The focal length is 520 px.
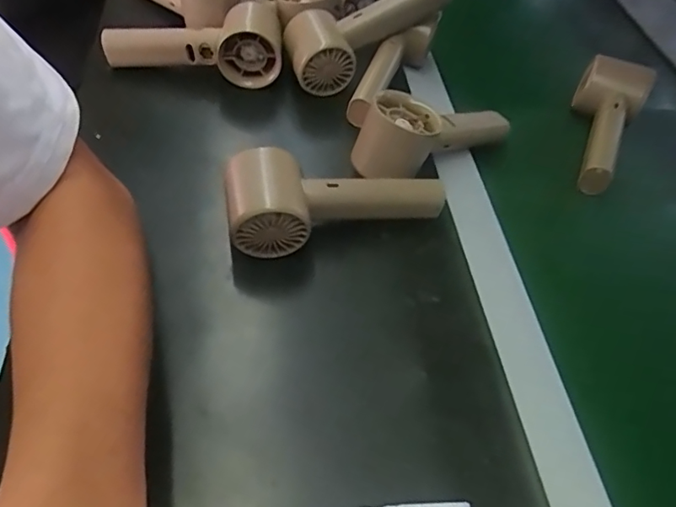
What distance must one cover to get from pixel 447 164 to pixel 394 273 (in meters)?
0.124

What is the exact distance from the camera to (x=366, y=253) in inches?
14.92

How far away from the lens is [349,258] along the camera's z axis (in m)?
0.374

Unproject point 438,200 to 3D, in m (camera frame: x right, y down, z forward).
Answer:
(0.076, -0.040, 0.390)

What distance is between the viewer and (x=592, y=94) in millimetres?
508

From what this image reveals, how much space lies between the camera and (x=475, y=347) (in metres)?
0.336

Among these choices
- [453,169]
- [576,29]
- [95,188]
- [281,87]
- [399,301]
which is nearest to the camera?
[95,188]

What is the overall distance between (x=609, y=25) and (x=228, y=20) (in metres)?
0.593

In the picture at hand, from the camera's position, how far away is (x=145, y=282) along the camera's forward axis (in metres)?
0.267

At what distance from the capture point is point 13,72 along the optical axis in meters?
0.244

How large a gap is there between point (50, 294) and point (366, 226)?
0.219 m

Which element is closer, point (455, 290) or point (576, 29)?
point (455, 290)

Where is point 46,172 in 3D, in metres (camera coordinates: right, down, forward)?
(-0.148, -0.041, 0.261)

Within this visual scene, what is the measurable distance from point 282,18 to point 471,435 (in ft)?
1.325

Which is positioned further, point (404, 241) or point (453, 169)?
point (453, 169)

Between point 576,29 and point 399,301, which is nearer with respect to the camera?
point 399,301

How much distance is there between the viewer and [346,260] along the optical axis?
372mm

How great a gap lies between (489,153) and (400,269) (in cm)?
17.6

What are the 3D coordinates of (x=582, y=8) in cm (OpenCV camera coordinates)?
(39.2, -39.3, 82.7)

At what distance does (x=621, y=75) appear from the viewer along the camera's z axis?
1.613ft

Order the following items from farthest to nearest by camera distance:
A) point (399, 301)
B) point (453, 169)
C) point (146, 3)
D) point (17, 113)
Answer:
point (146, 3), point (453, 169), point (399, 301), point (17, 113)

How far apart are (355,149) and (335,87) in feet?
0.343

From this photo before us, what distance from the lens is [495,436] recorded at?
0.300m
